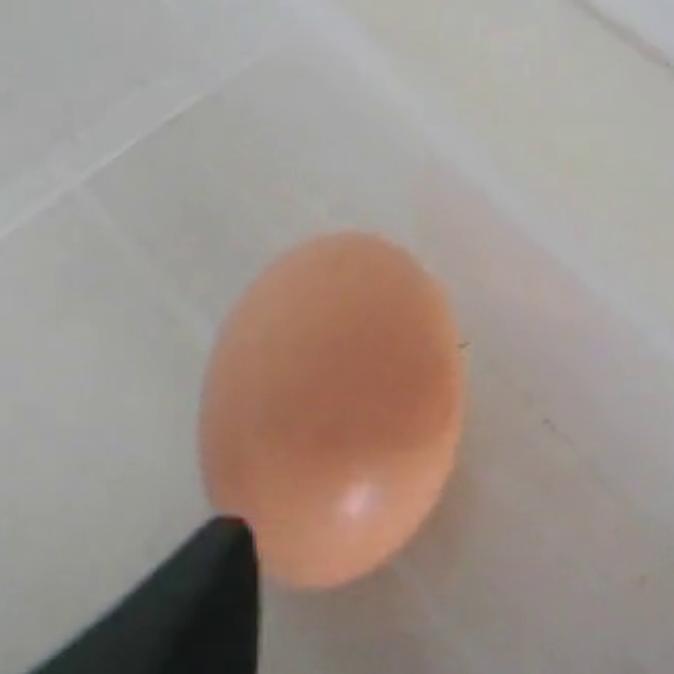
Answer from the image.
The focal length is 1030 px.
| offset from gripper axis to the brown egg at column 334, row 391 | 2 cm to the left, 1 cm up |
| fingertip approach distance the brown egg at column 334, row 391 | 4 cm |
